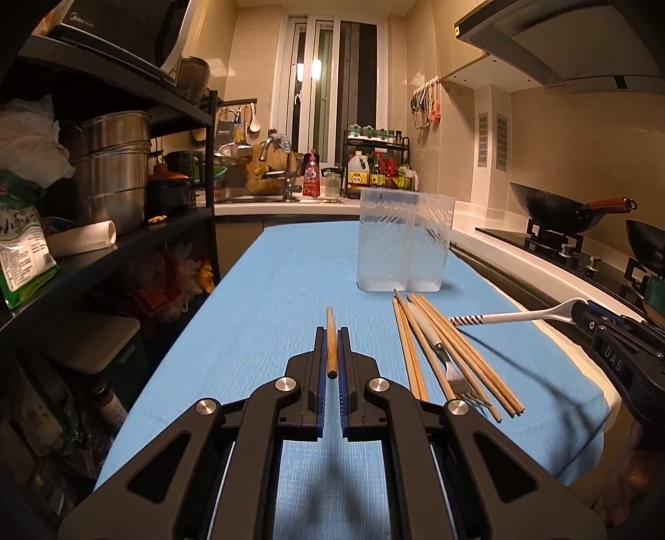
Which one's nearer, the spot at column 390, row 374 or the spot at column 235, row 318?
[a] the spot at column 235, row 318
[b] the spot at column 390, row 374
[b] the spot at column 390, row 374
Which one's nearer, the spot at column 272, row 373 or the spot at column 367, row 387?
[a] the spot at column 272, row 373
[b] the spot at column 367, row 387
[b] the spot at column 367, row 387
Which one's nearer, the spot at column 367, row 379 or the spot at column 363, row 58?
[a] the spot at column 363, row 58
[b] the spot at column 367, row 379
[b] the spot at column 367, row 379
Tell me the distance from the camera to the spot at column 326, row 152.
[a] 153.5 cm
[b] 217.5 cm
[a] 153.5 cm
